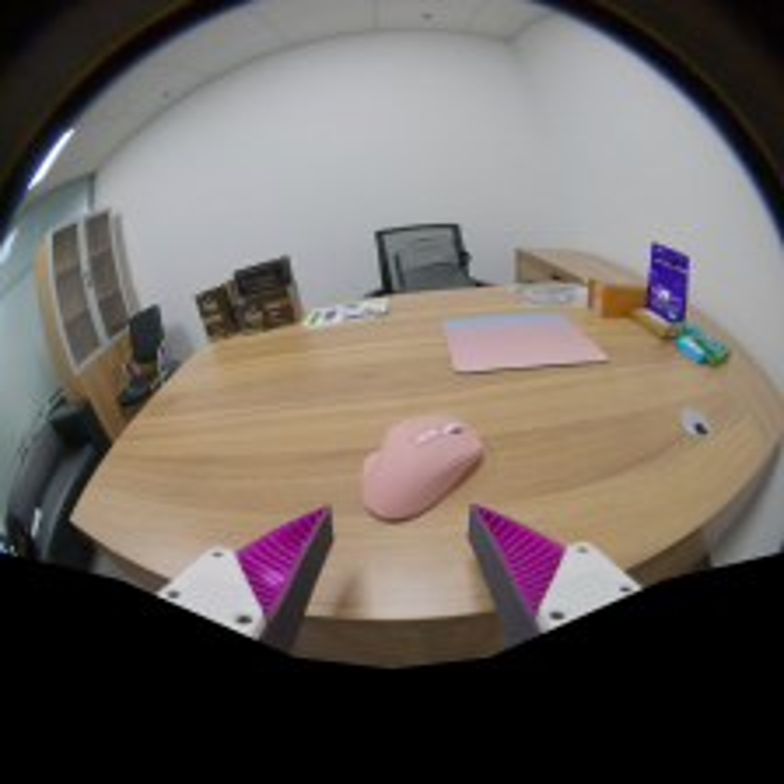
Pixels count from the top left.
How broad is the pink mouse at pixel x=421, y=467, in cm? 7.6 centimetres
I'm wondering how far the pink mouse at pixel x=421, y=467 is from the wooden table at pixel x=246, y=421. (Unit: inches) 10.7 inches
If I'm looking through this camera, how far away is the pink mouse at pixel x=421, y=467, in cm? 24.4 centimetres
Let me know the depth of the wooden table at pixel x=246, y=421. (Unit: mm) 391 millimetres
